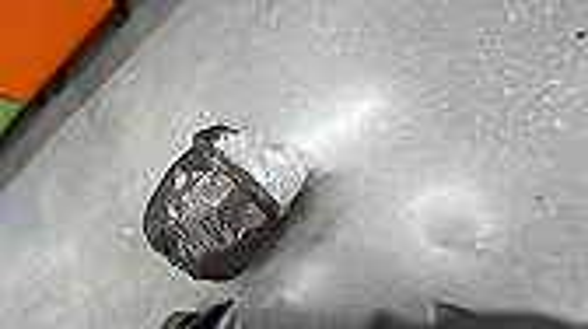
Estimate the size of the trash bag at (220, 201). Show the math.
True size: about 29.2 cm
Edges: (179, 264), (262, 138)
Size in pixels = sqrt((262 - 179)^2 + (264 - 138)^2) = 151 px
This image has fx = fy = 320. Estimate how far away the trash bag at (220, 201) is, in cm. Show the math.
Depth = focal length * true size / size in pixels = 320 * 29.2 / 151 = 61.9 cm
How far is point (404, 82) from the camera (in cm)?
67.2
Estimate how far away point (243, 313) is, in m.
0.74
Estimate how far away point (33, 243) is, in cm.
124.7
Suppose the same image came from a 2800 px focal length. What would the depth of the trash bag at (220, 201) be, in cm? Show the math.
Depth = focal length * true size / size in pixels = 2800 * 29.2 / 151 = 541.5 cm
